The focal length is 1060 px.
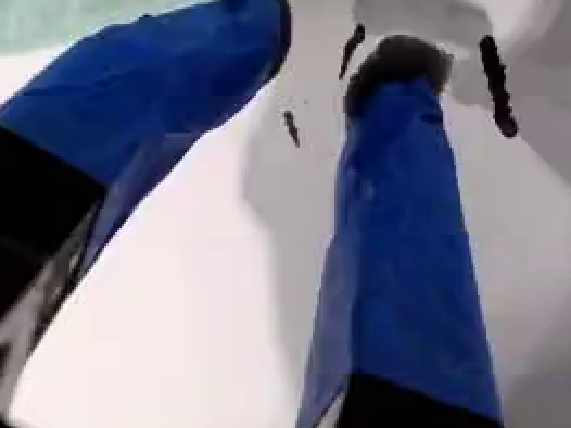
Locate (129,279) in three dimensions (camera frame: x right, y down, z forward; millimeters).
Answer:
(-35, 15, 245)

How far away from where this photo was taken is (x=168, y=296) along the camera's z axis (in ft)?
0.788

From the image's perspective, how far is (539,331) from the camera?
0.645 feet

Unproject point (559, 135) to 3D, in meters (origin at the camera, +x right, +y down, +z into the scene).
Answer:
(0.048, -0.014, 0.183)

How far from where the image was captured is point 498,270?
19.7 cm

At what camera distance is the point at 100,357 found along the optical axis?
25.6cm

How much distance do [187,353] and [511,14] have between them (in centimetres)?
10.8

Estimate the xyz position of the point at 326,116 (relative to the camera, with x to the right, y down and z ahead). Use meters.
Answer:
(0.008, -0.019, 0.206)

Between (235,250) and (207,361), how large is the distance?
29 mm

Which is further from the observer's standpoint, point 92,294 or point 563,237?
point 92,294

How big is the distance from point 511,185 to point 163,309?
89 millimetres

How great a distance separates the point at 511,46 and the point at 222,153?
67mm

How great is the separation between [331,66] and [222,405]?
3.31 inches

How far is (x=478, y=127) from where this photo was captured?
190 mm

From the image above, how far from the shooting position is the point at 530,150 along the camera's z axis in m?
0.187

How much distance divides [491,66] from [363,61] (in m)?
0.025

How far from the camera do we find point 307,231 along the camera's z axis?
0.216m

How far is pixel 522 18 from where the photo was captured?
180 millimetres

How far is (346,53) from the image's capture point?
199 mm
